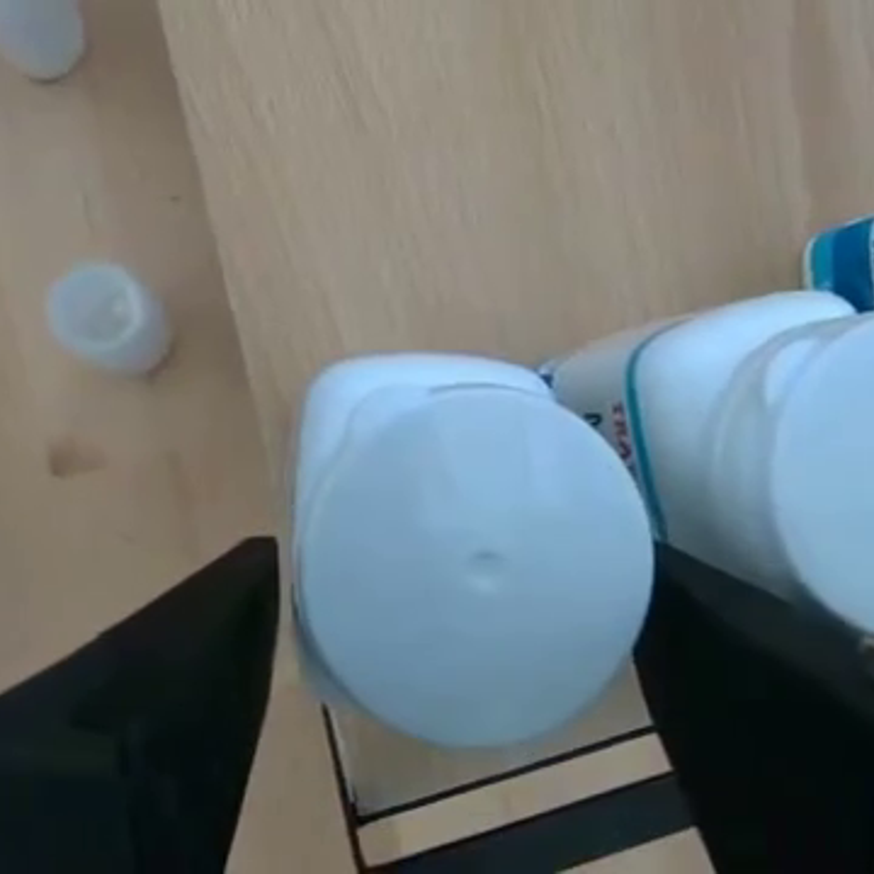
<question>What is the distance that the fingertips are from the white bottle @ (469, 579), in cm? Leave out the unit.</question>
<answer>2.6</answer>
